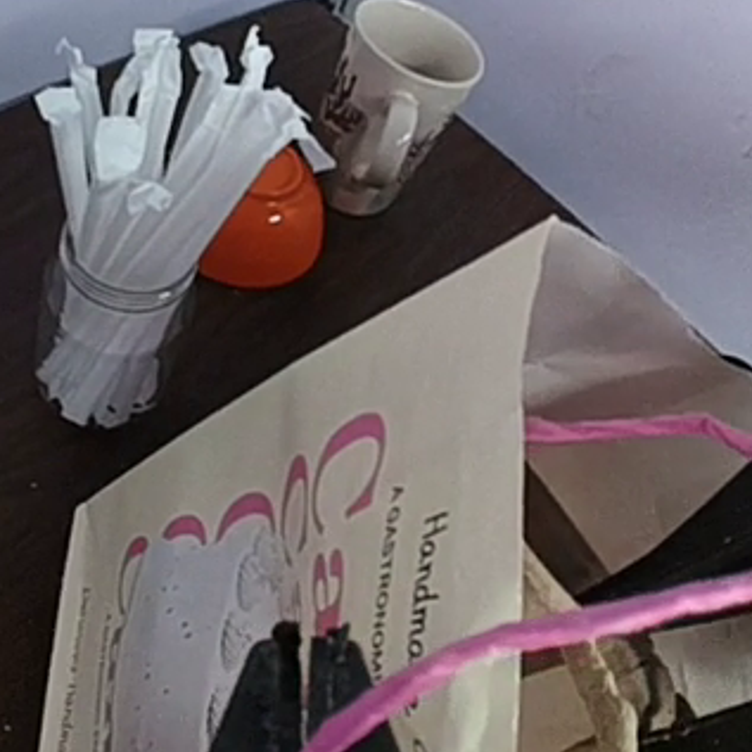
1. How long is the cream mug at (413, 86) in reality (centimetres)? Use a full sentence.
In real life, the cream mug at (413, 86) is about 15.7 cm long.
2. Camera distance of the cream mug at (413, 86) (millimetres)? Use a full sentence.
From the viewpoint of this photo, the cream mug at (413, 86) is 475 mm away.
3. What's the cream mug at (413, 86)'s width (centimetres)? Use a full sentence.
A grasp on the cream mug at (413, 86) requires a jaw opening of about 7.8 cm.
